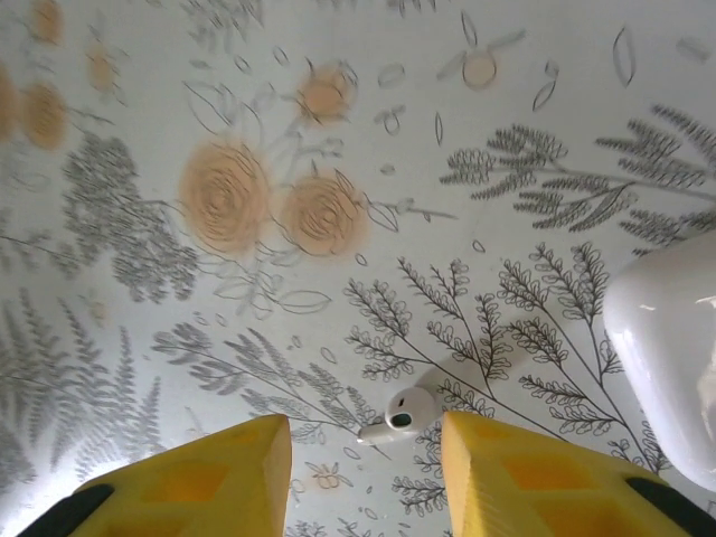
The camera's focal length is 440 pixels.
Looking at this photo, what's the depth of the spot at pixel x=289, y=172, in inches?
5.9

Looking at this photo, what's the depth of the spot at pixel x=434, y=396, in inches?
5.5

Looking at this photo, what's the depth of the spot at pixel x=674, y=27, in inches?
4.0

